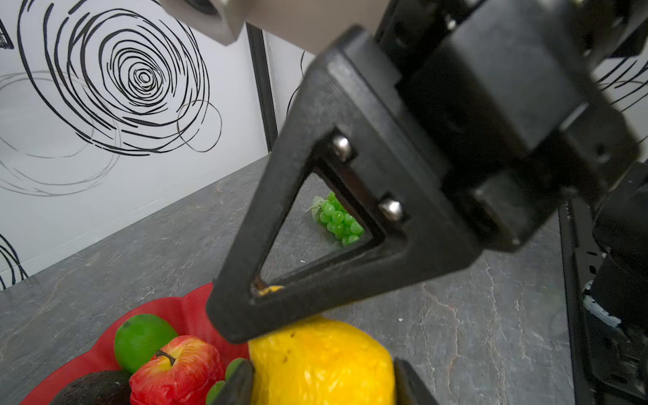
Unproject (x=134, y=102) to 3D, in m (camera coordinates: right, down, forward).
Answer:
(-0.391, -0.192, 0.580)

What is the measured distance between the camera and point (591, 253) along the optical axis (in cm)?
36.2

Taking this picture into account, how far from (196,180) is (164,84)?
8.36 inches

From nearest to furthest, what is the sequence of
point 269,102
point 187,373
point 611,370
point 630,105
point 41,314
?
point 187,373 → point 611,370 → point 41,314 → point 630,105 → point 269,102

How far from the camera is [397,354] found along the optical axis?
0.279 m

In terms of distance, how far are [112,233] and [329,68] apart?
678 millimetres

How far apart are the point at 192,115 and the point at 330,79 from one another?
71.2 centimetres

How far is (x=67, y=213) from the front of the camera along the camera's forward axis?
0.515 m

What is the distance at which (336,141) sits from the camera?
0.077 m

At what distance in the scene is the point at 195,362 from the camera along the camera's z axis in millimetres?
220

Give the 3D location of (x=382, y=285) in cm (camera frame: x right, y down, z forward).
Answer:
(1.7, 2.3, 8.0)

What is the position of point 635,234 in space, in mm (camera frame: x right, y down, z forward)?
(265, 26, 233)

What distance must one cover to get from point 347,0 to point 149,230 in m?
0.577

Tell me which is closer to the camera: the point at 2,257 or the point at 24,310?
the point at 24,310

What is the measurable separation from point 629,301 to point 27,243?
0.839 m

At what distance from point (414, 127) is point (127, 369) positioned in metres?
0.306

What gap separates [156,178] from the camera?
63.4 cm

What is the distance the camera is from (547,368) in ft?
0.838

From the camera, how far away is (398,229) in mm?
79

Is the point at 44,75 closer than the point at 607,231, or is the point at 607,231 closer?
the point at 607,231

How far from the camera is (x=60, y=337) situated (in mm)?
340

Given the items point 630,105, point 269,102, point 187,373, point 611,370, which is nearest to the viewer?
point 187,373
